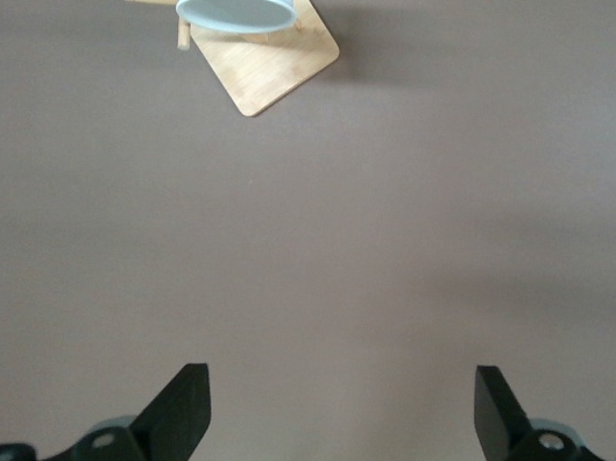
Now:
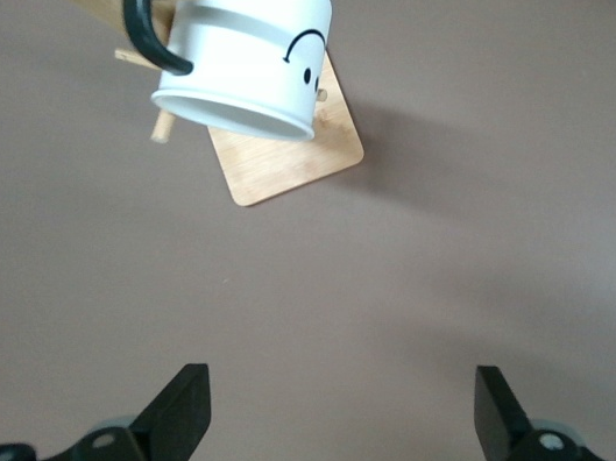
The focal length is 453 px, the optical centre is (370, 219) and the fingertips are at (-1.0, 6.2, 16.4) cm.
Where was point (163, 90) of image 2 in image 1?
out of view
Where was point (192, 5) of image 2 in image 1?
out of view
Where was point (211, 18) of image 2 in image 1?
out of view
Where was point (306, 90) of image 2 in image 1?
out of view
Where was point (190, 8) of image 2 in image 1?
out of view
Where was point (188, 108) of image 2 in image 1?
[200, 17]
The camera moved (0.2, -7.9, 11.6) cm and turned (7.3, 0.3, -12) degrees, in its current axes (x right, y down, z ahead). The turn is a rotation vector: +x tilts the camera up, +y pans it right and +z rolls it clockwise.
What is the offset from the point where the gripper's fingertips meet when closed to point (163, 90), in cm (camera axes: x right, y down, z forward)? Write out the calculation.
Match in image 1: out of view, so can't triangulate
Depth by eye ≈ 23.8 cm
Right of the camera = (x − centre x) × depth / focal length = (163 − 370) × 23.8 / 453 = -10.9 cm
Down from the camera = (y − centre y) × depth / focal length = (90 − 219) × 23.8 / 453 = -6.8 cm
From the fingertips = (right, down, depth) − fingertips = (-10.9, -6.8, 23.8) − (-1.0, 6.2, 16.4) = (-9.9, -13.0, 7.4) cm
Between the fingers? no
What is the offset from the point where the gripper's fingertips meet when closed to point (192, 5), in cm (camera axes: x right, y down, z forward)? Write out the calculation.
Match in image 1: out of view, so can't triangulate
Depth by eye ≈ 23.2 cm
Right of the camera ≈ -9.2 cm
Down from the camera ≈ -11.1 cm
From the fingertips = (right, down, depth) − fingertips = (-9.2, -11.1, 23.2) − (-1.0, 6.2, 16.4) = (-8.2, -17.3, 6.8) cm
Between the fingers? no
